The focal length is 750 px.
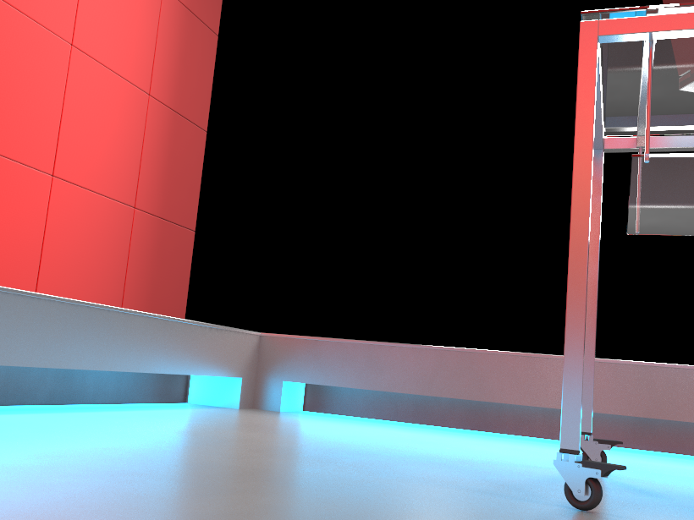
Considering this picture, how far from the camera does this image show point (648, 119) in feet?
3.46

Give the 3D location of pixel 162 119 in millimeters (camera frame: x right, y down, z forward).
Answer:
(-821, -623, 3318)

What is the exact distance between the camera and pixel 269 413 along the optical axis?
234cm

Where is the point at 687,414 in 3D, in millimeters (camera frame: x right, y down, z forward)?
(923, 420, 2054)

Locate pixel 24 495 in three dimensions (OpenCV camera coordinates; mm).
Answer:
(-319, 233, 734)

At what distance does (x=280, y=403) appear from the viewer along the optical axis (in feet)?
8.04

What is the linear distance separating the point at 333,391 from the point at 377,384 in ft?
0.98

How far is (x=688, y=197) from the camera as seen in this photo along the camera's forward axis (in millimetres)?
1215

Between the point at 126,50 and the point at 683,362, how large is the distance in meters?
2.50

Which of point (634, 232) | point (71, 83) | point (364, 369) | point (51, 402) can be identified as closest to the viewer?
point (634, 232)

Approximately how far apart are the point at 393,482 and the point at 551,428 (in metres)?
1.42

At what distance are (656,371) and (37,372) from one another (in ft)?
5.38

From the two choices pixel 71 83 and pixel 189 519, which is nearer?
pixel 189 519

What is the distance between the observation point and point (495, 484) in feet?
3.80

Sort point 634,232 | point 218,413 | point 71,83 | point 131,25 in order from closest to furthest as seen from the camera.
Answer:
point 634,232 → point 218,413 → point 71,83 → point 131,25

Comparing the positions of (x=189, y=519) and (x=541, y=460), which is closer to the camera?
(x=189, y=519)

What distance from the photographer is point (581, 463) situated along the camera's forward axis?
0.98 m

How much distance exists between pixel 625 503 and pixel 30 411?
4.03ft

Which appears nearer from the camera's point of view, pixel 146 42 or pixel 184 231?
pixel 146 42

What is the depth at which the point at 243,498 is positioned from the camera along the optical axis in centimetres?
83

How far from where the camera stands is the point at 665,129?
4.98 ft

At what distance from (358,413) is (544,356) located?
694 millimetres

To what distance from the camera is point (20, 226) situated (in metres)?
2.55
